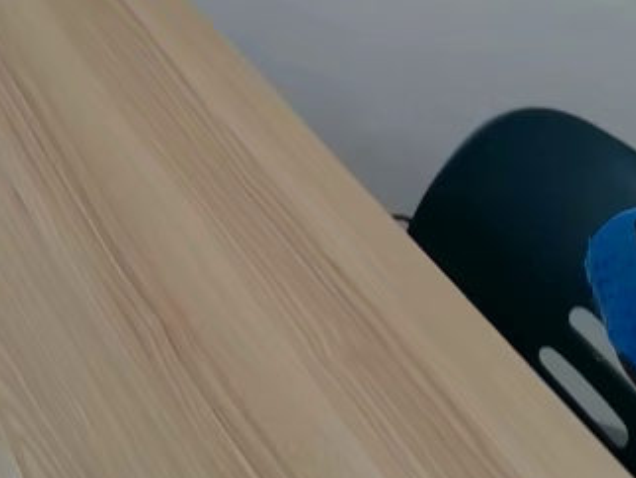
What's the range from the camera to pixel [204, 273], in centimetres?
53.1
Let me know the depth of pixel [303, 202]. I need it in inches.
24.1
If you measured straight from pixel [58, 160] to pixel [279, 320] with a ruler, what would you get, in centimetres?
20.9
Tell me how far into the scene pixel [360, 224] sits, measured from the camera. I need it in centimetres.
60.9
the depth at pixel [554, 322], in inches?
27.4
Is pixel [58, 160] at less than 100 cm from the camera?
yep
